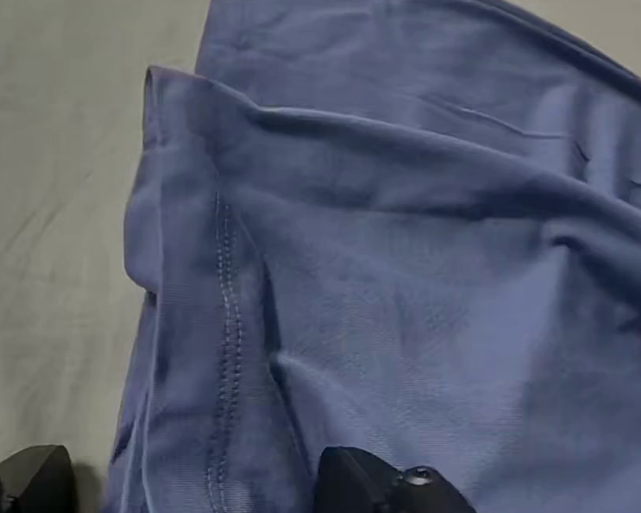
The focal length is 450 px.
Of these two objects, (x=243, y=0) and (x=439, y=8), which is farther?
(x=439, y=8)

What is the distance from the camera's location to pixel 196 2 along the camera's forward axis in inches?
7.51

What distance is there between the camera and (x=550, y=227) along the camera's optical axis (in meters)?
0.175

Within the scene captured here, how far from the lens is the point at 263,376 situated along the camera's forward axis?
135 millimetres

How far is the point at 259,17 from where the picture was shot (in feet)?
0.642

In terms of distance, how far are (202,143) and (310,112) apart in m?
0.050

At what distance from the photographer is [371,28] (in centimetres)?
21.8

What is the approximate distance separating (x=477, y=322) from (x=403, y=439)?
52 mm

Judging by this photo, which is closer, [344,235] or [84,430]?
[84,430]

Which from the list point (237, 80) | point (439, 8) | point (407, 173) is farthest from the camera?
point (439, 8)

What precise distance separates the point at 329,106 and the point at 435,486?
13.9cm

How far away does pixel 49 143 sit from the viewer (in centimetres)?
12.8

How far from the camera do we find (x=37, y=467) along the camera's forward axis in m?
0.085

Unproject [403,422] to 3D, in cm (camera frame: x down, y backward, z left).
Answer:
(5.7, -15.0, -3.1)

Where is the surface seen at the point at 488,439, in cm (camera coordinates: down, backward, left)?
(6.3, -14.8, -6.3)

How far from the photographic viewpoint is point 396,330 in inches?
6.38

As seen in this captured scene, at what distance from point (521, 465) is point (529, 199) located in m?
0.108

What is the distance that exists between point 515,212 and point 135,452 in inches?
7.07

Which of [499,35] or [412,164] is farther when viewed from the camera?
[499,35]

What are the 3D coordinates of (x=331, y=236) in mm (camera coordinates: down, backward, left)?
(-8, -172, -4)

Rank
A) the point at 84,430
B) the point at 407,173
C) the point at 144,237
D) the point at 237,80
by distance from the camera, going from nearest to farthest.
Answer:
the point at 84,430, the point at 144,237, the point at 237,80, the point at 407,173

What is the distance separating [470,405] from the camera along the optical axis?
0.156 meters

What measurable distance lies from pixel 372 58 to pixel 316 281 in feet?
0.372
